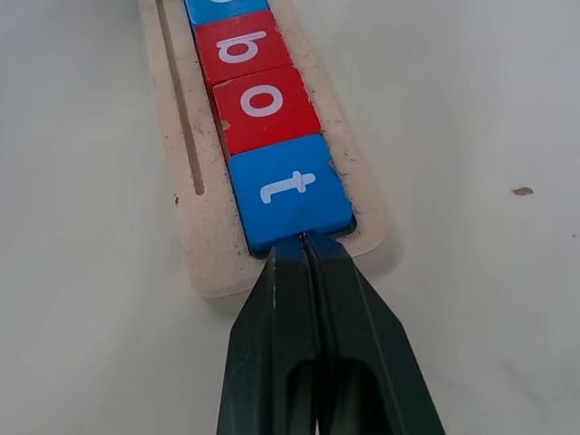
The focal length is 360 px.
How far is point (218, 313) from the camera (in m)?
0.12
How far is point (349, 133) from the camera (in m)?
0.13
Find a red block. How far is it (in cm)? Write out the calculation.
Position in the image: (238, 45)
Opposite edges: (201, 57), (280, 35)
Size in pixels = √((280 - 201)² + (57 - 35)²) = 82 px
Physical size ≈ 3.2 cm
Distance = focal length × physical size / size in pixels = 360 × 3.2 / 82 = 14.0 cm
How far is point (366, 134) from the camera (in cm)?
14.0
